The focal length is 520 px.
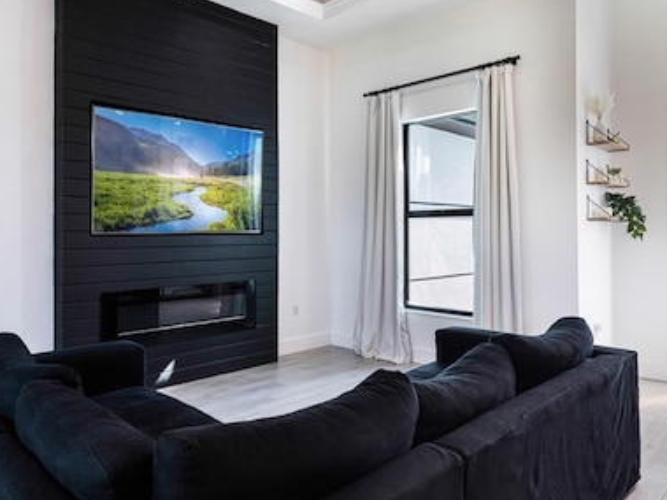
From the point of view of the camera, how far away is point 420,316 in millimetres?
5185

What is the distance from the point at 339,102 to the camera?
5670 mm

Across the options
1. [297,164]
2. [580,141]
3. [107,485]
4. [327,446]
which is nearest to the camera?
[107,485]

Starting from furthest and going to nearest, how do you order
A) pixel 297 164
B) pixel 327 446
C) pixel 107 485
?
pixel 297 164 → pixel 327 446 → pixel 107 485

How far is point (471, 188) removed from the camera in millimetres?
5000

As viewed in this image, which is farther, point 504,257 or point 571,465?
point 504,257

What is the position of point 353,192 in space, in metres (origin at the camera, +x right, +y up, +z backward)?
(0.18, 0.62, -5.58)

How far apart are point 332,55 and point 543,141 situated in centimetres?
251

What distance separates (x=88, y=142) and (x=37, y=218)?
65 cm

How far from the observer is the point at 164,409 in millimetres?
2215

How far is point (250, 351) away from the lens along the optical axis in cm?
477

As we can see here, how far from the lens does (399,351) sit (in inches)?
203

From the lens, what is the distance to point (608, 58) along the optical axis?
15.5ft

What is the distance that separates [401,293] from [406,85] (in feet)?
6.62

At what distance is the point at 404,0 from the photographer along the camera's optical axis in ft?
15.0

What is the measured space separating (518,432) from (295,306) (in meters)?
3.89

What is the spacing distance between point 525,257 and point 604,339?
41.5 inches

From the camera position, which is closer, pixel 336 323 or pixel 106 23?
pixel 106 23

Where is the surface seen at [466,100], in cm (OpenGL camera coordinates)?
(114, 133, -475)

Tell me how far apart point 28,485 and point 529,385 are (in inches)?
68.5

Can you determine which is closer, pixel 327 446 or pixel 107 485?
pixel 107 485

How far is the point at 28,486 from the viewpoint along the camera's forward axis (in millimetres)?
1102

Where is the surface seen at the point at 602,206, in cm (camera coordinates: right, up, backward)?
(217, 37, -462)
